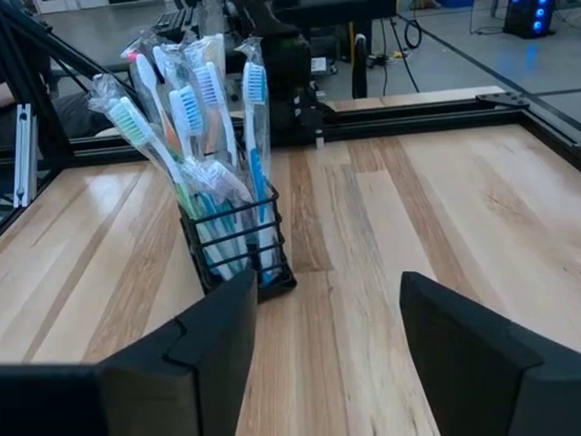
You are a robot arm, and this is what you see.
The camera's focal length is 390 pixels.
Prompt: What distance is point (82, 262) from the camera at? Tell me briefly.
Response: Around 426 mm.

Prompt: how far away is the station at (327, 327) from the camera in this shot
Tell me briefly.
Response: Estimated at 324 mm.

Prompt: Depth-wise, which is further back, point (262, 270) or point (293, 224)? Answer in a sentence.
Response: I think point (293, 224).

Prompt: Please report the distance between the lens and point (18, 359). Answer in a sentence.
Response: It's roughly 328 mm from the lens.

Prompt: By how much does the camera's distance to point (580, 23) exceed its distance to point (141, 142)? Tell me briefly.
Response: Something like 4077 mm.

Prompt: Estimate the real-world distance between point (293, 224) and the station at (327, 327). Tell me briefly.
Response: About 149 mm.

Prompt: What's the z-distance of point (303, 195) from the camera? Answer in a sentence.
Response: I'd estimate 494 mm.

